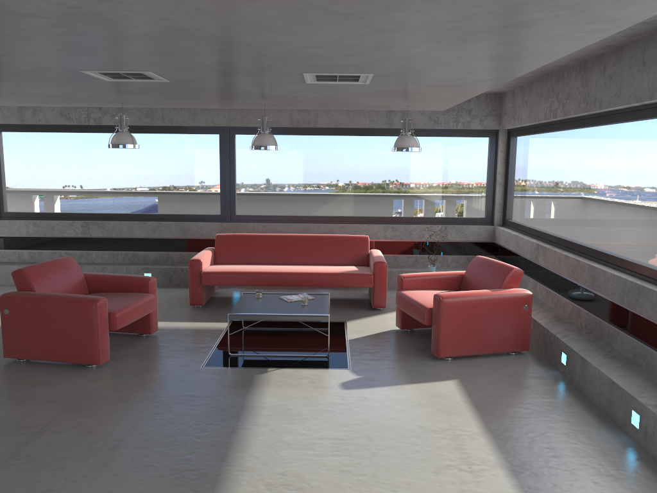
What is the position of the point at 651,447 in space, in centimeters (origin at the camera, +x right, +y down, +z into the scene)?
(219, 136, 386)

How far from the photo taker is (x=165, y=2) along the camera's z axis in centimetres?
254

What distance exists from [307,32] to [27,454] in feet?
10.6

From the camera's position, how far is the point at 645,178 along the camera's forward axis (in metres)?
5.02

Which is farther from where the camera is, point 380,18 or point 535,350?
point 535,350

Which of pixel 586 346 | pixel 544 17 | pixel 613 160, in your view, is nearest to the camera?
pixel 544 17

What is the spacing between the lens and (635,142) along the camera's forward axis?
204 inches

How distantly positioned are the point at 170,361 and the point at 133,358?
403 mm

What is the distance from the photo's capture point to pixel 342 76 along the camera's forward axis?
15.8 ft

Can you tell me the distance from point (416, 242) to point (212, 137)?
360 cm

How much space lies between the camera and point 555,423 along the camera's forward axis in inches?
170

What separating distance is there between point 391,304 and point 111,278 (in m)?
3.65

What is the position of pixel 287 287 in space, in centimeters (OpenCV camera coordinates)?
(-64, 64, 880)

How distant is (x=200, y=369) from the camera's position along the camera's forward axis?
5.34 metres

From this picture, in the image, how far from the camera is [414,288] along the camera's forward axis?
6506 millimetres

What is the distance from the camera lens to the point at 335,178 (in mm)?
9005

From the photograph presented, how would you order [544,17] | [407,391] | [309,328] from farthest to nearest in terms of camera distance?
[309,328], [407,391], [544,17]

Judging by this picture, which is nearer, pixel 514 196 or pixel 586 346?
pixel 586 346

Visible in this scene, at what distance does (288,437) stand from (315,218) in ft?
17.4

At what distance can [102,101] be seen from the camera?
6.94 metres

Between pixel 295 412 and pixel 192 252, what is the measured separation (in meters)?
5.12

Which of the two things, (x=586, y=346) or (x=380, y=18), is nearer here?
(x=380, y=18)

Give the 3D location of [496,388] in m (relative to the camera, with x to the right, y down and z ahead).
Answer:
(1.47, 1.24, 4.97)
